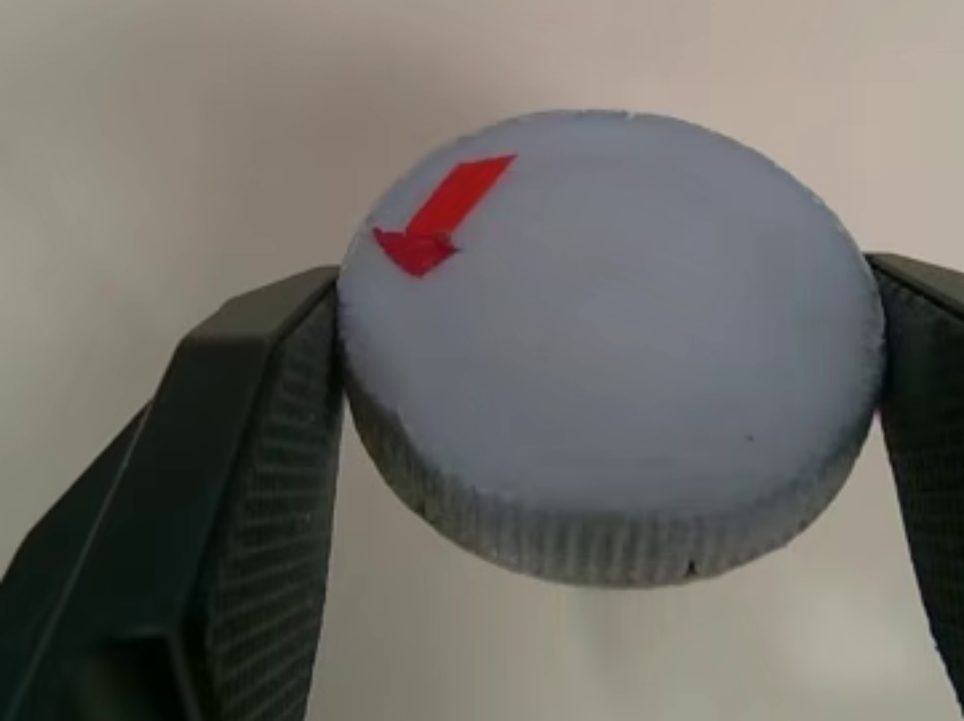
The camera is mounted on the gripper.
(1) Please report the distance between the lens and the lid. Roughly is fine.
Solution: About 0.09 m
(2) What gripper opening do I need for the lid? Roughly is fine.
Solution: About 0.05 m
